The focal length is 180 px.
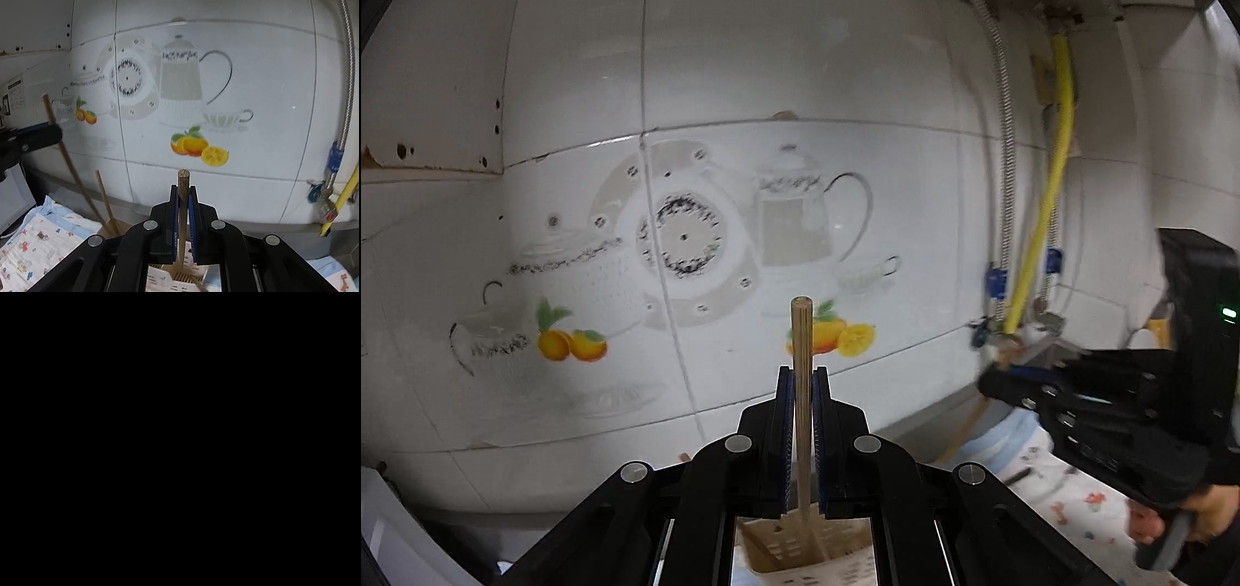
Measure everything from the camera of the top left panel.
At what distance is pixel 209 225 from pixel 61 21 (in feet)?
1.387

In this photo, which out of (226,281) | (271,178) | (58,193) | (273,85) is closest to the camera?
(226,281)

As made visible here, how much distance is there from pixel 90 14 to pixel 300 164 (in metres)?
0.484

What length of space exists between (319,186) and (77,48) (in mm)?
542

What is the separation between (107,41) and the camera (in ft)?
0.865

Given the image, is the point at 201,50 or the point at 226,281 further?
the point at 201,50

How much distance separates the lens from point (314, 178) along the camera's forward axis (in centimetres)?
25.1

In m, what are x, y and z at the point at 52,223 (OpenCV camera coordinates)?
(-0.409, 0.248, 0.421)

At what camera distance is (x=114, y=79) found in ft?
0.949

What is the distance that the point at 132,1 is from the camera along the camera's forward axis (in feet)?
0.731

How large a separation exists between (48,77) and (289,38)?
51.6cm

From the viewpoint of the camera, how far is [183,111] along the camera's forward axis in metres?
0.279

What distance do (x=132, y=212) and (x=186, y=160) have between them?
0.596 feet

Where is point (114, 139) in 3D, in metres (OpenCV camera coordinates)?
(-0.132, -0.012, 0.341)

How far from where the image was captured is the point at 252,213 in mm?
316

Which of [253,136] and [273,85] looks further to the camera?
[253,136]

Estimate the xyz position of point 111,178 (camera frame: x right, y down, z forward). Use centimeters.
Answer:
(-16.1, 7.6, 38.9)

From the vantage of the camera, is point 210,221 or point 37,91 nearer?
point 210,221

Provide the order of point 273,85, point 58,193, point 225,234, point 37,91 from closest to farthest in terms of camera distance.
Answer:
point 225,234, point 273,85, point 37,91, point 58,193

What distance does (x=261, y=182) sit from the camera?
0.286 m

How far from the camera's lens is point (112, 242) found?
0.227 feet

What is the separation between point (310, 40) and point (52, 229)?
75.2 centimetres

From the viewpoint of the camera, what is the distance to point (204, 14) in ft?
0.685
